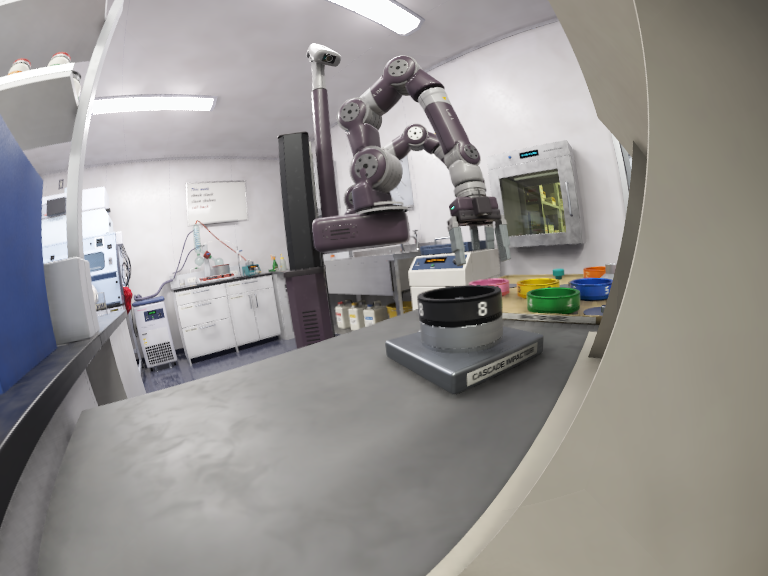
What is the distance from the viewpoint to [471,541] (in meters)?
0.090

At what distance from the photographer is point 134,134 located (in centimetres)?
207.5

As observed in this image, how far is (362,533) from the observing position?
10.6 centimetres

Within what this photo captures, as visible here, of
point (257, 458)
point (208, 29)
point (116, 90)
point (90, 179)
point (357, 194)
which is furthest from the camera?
point (90, 179)

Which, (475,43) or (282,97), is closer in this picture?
(475,43)

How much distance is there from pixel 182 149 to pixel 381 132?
253.2 centimetres

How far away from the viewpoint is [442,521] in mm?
108

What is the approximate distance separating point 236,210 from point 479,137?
3.260 metres

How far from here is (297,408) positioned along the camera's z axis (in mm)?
240

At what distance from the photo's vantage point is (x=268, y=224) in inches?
160.37

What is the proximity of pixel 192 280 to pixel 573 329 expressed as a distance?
398.3 cm

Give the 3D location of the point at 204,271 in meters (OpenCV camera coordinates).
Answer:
(-2.332, -0.214, 3.378)

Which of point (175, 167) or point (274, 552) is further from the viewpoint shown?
point (175, 167)

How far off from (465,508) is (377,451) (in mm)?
74

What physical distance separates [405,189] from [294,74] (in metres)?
1.495

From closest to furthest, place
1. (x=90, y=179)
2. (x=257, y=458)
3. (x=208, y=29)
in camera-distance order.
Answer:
1. (x=257, y=458)
2. (x=208, y=29)
3. (x=90, y=179)

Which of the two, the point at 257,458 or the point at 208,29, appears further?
the point at 208,29

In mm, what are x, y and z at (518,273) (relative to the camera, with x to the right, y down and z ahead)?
(1001, -108, 2058)

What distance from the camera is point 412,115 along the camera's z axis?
8.028 feet

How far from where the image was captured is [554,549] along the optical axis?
0.138 ft

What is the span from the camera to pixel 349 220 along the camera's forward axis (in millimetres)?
660

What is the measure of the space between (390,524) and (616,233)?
2.081 meters

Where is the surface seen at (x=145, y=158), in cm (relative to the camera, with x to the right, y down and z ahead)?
(-307.4, -166.9, 270.4)
